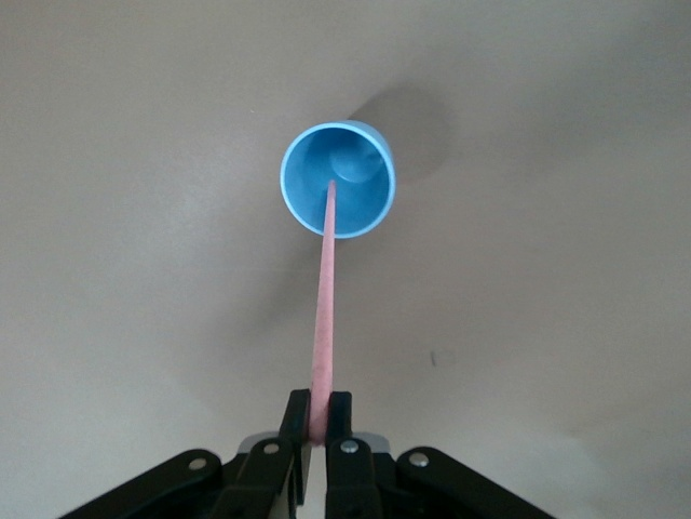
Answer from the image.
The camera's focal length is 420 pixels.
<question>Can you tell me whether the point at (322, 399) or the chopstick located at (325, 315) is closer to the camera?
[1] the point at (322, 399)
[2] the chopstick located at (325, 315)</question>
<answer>[1] the point at (322, 399)</answer>
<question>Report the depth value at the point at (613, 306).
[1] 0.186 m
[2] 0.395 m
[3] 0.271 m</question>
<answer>[2] 0.395 m</answer>
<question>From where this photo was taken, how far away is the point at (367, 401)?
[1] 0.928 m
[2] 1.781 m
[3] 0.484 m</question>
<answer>[3] 0.484 m</answer>
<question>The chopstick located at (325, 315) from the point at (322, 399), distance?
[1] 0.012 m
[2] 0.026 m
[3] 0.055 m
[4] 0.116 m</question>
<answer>[3] 0.055 m</answer>
